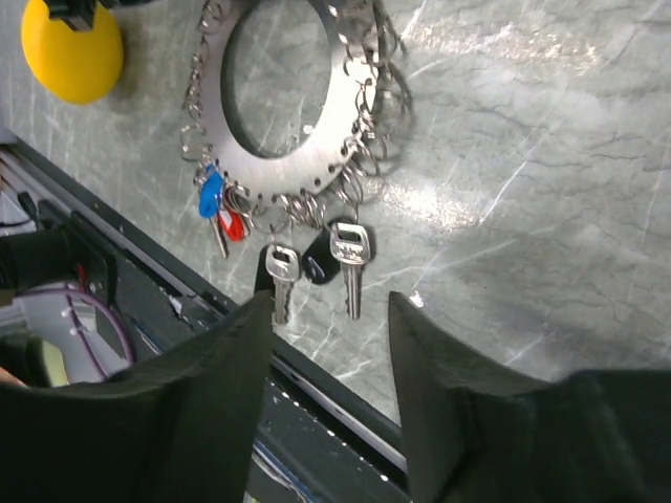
Looking down the gripper's axis, the fingertips are behind the yellow lemon by 21.1 cm.
The arm's lateral step to align the jaws with the yellow lemon is 19.0 cm left.
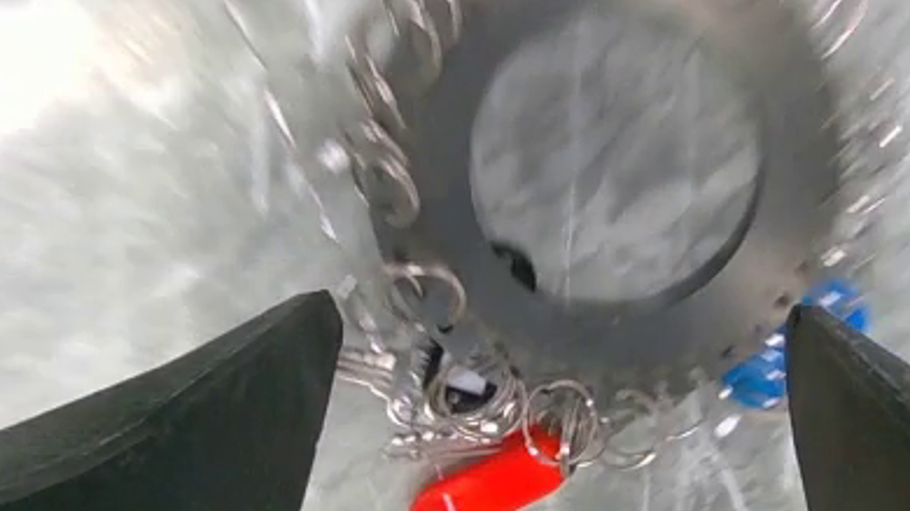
Looking down the gripper's axis, the fingertips are behind the red key near (500,484) by 2.2 cm.
The arm's lateral step to align the jaws with the red key near (500,484) is 2.1 cm left.
